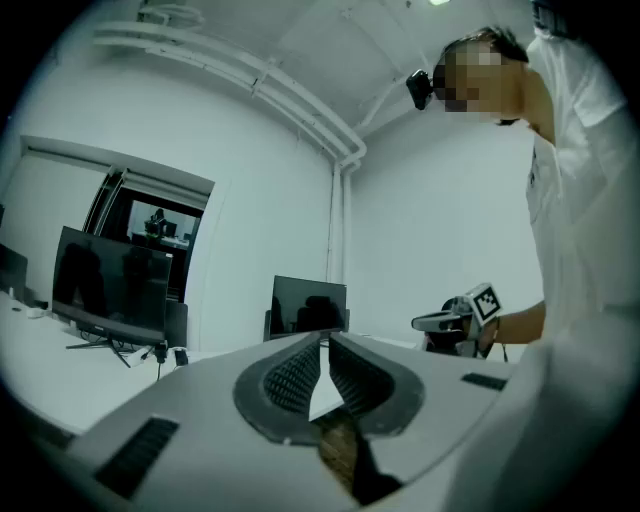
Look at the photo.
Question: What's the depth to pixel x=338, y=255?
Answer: Somewhere near 1.47 meters.

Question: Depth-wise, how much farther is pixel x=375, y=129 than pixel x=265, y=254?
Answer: 0.67 meters.

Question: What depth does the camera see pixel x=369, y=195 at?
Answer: It's roughly 1.60 meters from the lens.

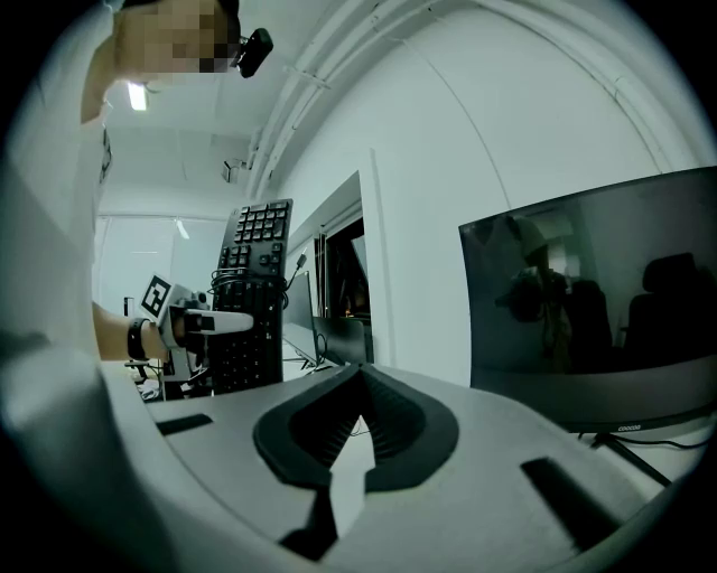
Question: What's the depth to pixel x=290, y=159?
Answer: Somewhere near 1.95 meters.

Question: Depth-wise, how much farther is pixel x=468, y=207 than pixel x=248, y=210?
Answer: 0.18 meters.

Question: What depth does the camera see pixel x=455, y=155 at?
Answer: It's roughly 0.45 meters from the lens.

